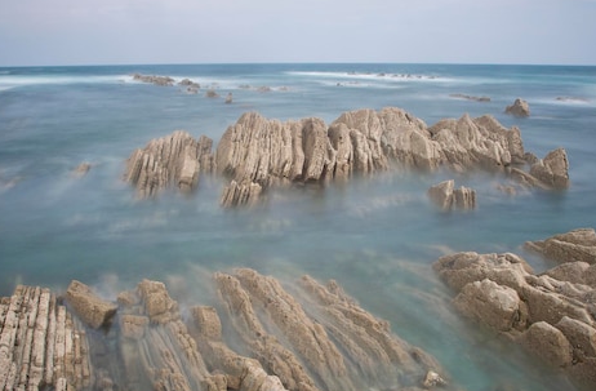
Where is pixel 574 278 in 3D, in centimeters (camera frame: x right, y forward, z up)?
(526, 820, -157)

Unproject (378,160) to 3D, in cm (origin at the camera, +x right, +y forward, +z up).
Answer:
(314, 1710, 134)

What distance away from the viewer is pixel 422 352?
23.6 ft

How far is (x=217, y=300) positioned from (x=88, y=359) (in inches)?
99.7

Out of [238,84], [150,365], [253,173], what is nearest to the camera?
[150,365]

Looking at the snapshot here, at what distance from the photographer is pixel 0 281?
9.88m

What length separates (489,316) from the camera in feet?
25.5

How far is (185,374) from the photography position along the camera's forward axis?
6.53 meters

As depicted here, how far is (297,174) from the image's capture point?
1544 cm

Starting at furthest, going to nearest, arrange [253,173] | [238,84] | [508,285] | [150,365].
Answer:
[238,84] → [253,173] → [508,285] → [150,365]

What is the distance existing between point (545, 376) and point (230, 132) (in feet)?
42.0

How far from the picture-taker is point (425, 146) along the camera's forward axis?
56.9 ft

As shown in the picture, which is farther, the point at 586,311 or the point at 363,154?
the point at 363,154

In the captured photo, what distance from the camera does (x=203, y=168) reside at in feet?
53.9

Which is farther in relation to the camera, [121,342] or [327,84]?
[327,84]

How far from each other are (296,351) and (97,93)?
54105mm

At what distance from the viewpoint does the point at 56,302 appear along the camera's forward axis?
8.53 m

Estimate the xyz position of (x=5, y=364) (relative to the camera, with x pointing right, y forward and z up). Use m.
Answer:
(-4.04, 6.04, -2.34)

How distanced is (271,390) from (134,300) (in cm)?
416

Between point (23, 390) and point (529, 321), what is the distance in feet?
25.8

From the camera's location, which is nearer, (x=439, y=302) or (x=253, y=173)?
(x=439, y=302)

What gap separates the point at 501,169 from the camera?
1710 centimetres

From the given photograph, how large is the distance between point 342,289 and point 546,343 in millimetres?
3905
